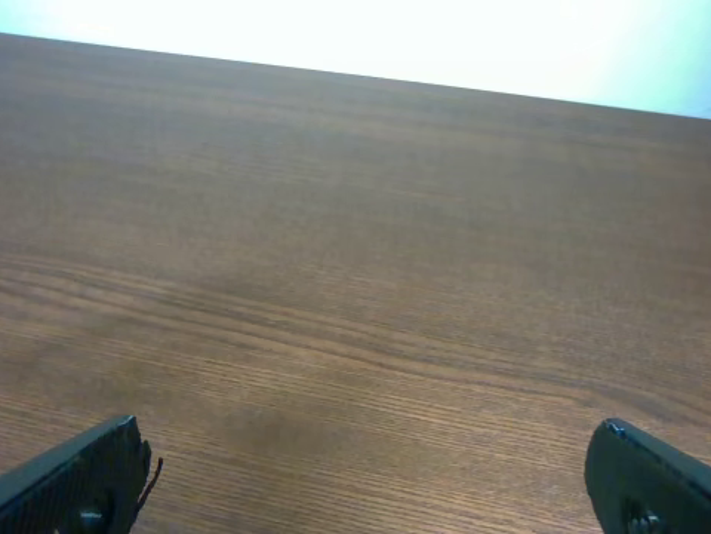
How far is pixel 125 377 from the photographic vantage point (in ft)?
0.88

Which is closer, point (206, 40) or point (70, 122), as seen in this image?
point (70, 122)

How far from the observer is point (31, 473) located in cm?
6.9

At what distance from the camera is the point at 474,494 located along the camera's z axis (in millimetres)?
227

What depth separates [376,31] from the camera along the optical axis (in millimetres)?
554

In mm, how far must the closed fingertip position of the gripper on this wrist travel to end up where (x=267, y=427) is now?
168

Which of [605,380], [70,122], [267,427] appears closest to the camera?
[267,427]

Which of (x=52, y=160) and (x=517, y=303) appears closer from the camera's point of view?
(x=517, y=303)

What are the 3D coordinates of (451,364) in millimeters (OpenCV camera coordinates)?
(56, 57, 281)

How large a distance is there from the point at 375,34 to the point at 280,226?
0.32 m

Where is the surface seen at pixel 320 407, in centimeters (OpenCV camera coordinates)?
(-1.8, 7.5, 25.8)

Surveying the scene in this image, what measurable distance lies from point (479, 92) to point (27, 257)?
48.1 cm

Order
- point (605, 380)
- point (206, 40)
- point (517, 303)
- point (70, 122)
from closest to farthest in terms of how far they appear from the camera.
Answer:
point (605, 380) < point (517, 303) < point (70, 122) < point (206, 40)

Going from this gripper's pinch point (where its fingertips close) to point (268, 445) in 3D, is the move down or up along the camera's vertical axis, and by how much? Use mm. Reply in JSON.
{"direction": "down", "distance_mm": 55}

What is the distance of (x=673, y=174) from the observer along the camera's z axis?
44.7cm

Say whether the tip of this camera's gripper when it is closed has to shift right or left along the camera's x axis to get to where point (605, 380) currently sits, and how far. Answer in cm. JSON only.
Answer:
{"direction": "right", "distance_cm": 14.4}

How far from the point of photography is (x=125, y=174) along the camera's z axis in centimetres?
41.4

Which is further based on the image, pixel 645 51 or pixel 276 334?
pixel 645 51

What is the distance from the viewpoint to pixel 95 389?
0.859 feet

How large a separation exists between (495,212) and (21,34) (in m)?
0.67

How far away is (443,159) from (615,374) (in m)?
0.25

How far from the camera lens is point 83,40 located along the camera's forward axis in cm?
63.0

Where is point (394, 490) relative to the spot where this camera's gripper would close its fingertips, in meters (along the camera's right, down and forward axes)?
(0.017, 0.071, 0.132)

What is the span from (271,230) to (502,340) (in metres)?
0.18

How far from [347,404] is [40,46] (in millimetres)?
644

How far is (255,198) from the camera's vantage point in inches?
15.56

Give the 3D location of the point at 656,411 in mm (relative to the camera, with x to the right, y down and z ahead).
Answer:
(168, 80, 262)
